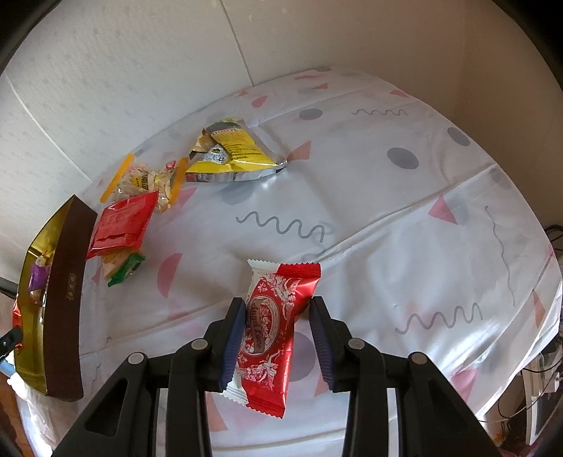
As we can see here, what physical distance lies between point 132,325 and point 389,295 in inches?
7.35

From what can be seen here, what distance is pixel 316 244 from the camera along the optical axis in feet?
0.446

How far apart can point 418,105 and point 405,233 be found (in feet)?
0.654

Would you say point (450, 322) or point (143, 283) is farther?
point (143, 283)

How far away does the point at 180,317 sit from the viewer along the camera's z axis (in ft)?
0.434

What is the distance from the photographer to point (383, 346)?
99 mm

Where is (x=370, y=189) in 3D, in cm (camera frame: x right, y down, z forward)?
(6.9, -3.8, 14.6)

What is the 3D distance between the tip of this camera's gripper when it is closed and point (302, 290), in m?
0.033

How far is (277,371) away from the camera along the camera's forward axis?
9.0 centimetres

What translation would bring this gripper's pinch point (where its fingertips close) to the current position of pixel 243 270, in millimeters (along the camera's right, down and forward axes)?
(-23, -18, 10)

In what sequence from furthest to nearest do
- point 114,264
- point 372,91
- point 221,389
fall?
point 372,91 → point 114,264 → point 221,389

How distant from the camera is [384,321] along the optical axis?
105 mm

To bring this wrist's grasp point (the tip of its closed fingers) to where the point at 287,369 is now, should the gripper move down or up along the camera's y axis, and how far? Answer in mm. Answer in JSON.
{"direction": "down", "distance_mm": 25}

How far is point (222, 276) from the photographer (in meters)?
0.140

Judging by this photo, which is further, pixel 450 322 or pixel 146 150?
pixel 146 150

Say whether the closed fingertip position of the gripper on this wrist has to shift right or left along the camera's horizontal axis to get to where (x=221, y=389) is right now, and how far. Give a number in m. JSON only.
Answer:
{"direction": "left", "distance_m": 0.020}

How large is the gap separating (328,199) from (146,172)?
0.190 meters

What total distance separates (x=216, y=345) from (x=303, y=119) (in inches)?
8.70

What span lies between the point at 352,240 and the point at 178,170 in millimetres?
173

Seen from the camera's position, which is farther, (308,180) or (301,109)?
(301,109)

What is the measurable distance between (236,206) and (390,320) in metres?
0.134

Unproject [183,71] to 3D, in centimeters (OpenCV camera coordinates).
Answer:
(-15.3, -27.7, 24.4)

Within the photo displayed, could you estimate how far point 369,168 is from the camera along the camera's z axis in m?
0.156

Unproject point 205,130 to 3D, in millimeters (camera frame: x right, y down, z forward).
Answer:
(-72, -111, 188)

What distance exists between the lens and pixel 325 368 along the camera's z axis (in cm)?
7.3

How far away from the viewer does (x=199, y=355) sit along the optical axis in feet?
0.216

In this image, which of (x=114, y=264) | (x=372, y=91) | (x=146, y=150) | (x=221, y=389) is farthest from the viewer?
(x=146, y=150)
